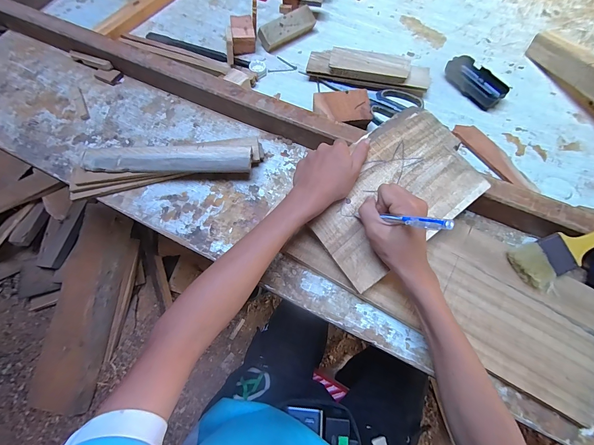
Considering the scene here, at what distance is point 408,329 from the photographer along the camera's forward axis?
360mm

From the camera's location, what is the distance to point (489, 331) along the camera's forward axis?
1.119ft

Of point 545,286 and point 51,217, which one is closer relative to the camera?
point 545,286

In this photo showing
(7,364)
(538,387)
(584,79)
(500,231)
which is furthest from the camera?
(7,364)

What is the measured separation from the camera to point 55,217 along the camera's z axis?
1114 millimetres

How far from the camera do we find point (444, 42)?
582 millimetres

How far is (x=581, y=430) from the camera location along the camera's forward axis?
1.032 feet

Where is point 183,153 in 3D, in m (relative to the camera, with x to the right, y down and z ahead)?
(-0.169, -0.102, 0.427)

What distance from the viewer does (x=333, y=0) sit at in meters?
0.63

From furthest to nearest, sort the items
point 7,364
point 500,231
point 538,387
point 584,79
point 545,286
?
point 7,364 > point 584,79 > point 500,231 > point 545,286 > point 538,387

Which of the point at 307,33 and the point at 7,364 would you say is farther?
the point at 7,364

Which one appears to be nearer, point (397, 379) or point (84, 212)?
point (397, 379)

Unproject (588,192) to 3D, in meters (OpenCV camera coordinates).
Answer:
(0.437, -0.045, 0.436)

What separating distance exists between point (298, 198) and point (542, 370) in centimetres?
33.7

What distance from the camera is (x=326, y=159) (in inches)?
14.13

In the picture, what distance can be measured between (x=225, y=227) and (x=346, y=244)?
7.03 inches

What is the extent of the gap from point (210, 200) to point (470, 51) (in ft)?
1.91

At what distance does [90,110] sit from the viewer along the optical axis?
51.1 centimetres

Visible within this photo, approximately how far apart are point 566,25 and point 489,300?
0.64 metres

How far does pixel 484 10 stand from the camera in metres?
0.62

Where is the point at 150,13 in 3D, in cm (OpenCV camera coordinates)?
(-31.2, -44.7, 61.5)

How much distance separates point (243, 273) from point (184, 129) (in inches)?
12.64

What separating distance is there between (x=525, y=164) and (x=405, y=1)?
0.45 m
